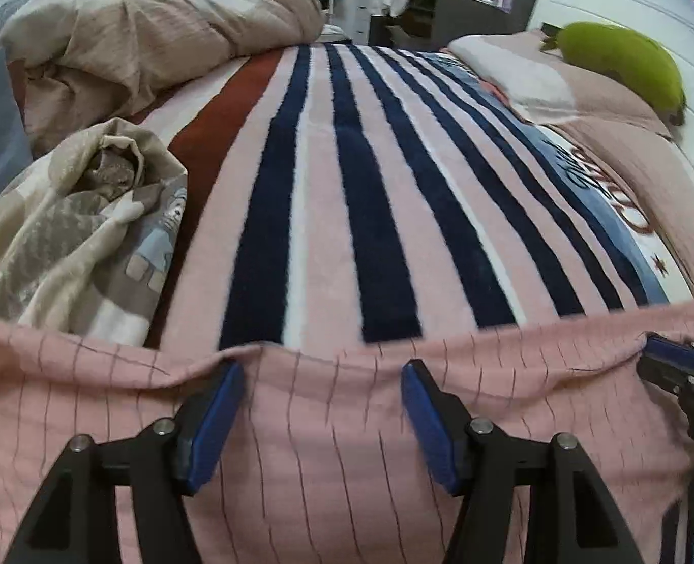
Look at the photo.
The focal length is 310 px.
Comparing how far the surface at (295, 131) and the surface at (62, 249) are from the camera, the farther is the surface at (295, 131).
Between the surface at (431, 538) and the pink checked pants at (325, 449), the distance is 57 mm.
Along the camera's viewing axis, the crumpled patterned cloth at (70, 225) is 122 mm out.
